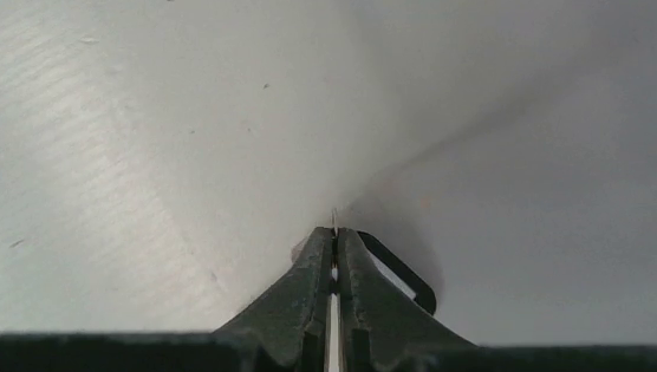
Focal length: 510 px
How far does the camera sit from the black-rimmed key at (404, 272) in mm?

roughly 170 mm

Range to point (46, 79) in mm?

roughly 154 mm

Report the depth value at point (156, 32). Give it in mm.

roughly 151 mm

Estimate depth: point (344, 148). Give it in mm.

roughly 161 mm

depth of point (454, 285)
Give it in mm.

roughly 172 mm

What distance is point (249, 233) from the camera at in mm?

roughly 166 mm

